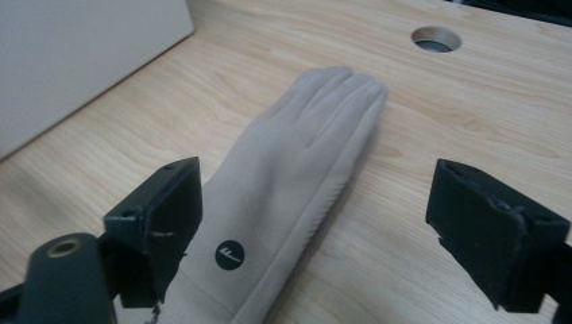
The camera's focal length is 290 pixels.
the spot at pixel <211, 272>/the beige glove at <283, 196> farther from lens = the beige glove at <283, 196>
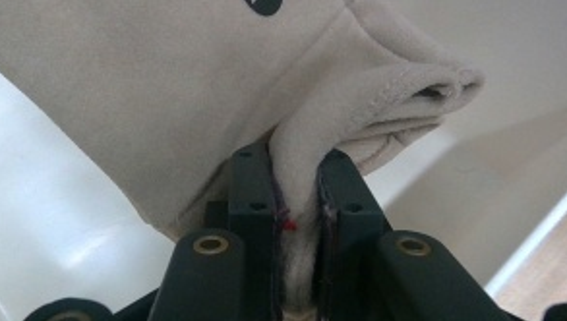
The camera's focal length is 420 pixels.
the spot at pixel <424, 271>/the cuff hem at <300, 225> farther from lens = the cuff hem at <300, 225>
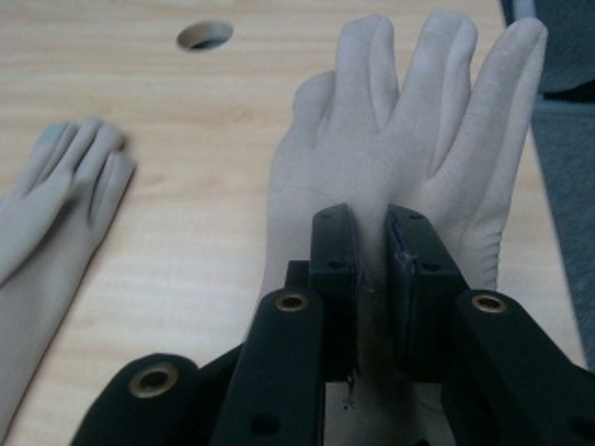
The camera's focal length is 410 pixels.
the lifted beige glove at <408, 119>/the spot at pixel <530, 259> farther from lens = the spot at pixel <530, 259>
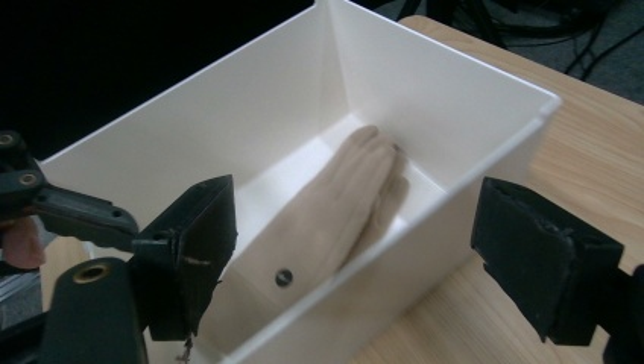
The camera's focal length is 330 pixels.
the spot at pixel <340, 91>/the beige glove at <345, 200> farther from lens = the spot at pixel <340, 91>
